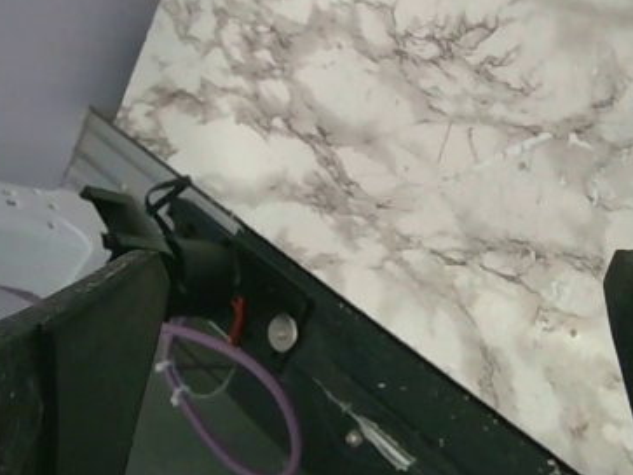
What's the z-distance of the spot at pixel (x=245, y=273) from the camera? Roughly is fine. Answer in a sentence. In this image, the depth of the spot at pixel (x=245, y=273) is roughly 64 centimetres.
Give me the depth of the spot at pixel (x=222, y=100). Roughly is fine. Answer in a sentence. In this image, the depth of the spot at pixel (x=222, y=100) is roughly 69 centimetres.
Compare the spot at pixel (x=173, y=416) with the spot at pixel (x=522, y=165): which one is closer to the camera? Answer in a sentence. Measured from the camera, the closer of the spot at pixel (x=173, y=416) and the spot at pixel (x=522, y=165) is the spot at pixel (x=522, y=165).
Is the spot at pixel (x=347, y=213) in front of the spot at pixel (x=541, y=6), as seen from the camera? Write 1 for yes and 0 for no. 0
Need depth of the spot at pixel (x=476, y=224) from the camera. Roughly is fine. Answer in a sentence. Relative to the camera, the spot at pixel (x=476, y=224) sits at a depth of 50 centimetres.
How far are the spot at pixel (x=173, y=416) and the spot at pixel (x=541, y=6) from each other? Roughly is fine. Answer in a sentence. The distance of the spot at pixel (x=173, y=416) from the spot at pixel (x=541, y=6) is about 46 centimetres.
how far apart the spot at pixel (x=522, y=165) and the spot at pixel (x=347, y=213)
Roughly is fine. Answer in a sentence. The straight-line distance between the spot at pixel (x=522, y=165) and the spot at pixel (x=347, y=213) is 15 centimetres.
